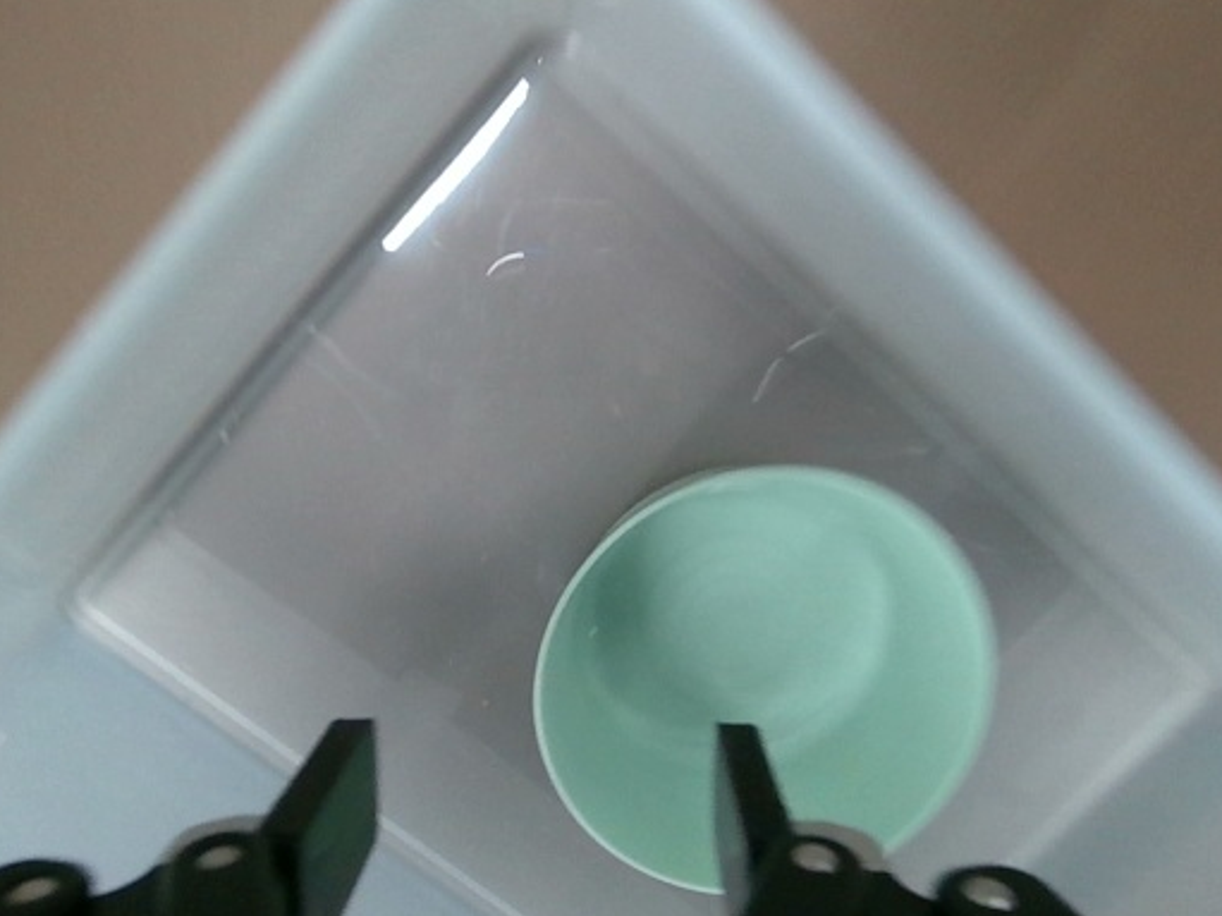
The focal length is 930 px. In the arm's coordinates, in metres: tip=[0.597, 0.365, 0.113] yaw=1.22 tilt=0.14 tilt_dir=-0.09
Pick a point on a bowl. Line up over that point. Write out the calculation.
Bowl: pixel (776, 654)
Going straight down, the gripper lands at: (553, 544)
Gap right in the image: about 0.065 m
Gap up in the image: about -0.036 m
Image right, in the arm's axes = (cos(yaw), sin(yaw)) = (cos(1.22), sin(1.22)) = (0.344, 0.939)
Image up, in the arm's axes = (-sin(yaw), cos(yaw)) = (-0.939, 0.344)
Move = gap right * image right + gap up * image up = 0.065 * (0.344, 0.939) + (-0.036) * (-0.939, 0.344) = (0.056, 0.049) m
Target = tip + move = (0.597, 0.365) + (0.056, 0.049) = (0.653, 0.414) m
Length of the move = sqrt(0.056^2 + 0.049^2) = 0.074 m
Lined up to begin with (within 0.02 m)? 0.074 >= 0.02, so no
